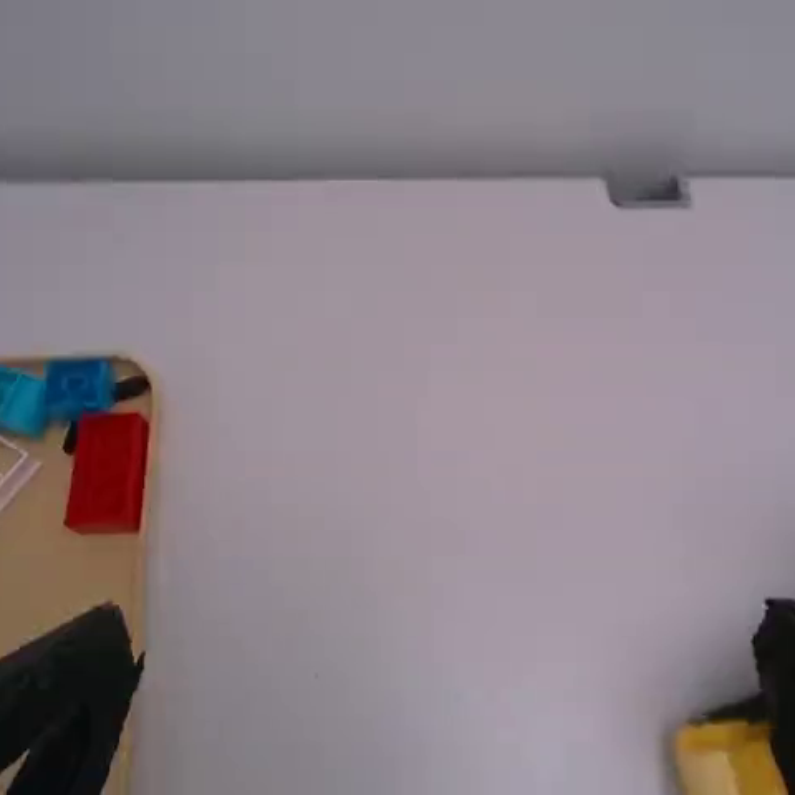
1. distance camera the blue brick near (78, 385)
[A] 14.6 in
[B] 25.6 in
[A]
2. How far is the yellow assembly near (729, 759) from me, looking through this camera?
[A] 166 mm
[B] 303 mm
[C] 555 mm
[B]
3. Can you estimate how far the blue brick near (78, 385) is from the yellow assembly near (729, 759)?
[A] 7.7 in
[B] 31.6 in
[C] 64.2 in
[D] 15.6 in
[D]
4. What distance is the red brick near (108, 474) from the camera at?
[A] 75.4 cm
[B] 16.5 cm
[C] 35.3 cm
[C]
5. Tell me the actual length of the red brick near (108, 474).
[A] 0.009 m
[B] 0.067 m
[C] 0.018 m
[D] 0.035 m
[B]
